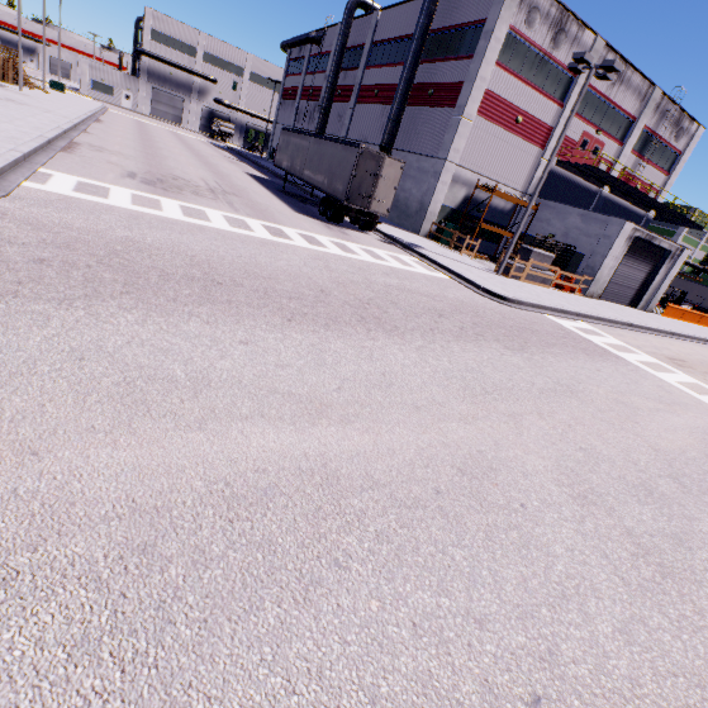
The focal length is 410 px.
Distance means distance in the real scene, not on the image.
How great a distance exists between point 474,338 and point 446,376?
3.25 meters

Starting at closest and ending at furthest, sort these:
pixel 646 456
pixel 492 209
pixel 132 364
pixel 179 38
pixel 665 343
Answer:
pixel 132 364 < pixel 646 456 < pixel 665 343 < pixel 492 209 < pixel 179 38

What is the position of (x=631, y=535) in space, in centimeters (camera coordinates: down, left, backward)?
(220, -336, -486)

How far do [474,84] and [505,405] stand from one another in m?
24.3

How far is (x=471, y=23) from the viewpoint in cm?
2468

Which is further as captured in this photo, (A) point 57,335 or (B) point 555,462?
(B) point 555,462

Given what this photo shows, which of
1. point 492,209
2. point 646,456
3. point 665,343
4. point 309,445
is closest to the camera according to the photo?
point 309,445

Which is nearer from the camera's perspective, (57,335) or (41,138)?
(57,335)

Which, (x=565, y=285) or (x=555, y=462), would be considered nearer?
(x=555, y=462)

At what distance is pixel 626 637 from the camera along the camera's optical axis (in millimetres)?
3497

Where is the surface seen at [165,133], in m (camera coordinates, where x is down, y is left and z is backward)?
(-24.02, 20.55, -44.52)

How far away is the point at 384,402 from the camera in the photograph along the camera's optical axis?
5.94 metres

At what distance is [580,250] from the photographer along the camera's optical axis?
85.5ft

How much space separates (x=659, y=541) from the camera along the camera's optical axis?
4918 millimetres

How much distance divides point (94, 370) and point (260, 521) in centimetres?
268

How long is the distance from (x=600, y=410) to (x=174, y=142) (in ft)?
136

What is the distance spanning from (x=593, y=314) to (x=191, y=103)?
79.0m

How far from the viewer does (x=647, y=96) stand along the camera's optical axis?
99.3 feet

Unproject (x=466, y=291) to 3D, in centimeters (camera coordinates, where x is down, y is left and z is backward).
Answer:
(-245, -445, -1591)

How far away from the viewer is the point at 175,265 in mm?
8391

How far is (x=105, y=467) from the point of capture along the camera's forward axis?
345 centimetres

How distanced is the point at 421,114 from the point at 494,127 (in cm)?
541

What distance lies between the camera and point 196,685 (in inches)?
91.4
